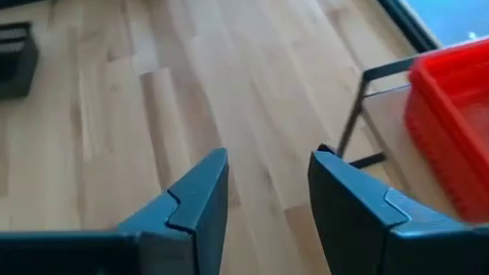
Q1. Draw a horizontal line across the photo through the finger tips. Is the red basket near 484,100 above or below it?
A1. In the photo, the red basket near 484,100 is above the finger tips.

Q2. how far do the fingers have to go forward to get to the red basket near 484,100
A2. Close to 16.1 centimeters.

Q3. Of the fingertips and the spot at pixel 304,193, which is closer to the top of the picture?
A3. The fingertips are nearer the top of the picture than the spot at pixel 304,193.

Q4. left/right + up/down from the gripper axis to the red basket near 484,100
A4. Shift 19.2 centimeters to the right and 3.6 centimeters down.

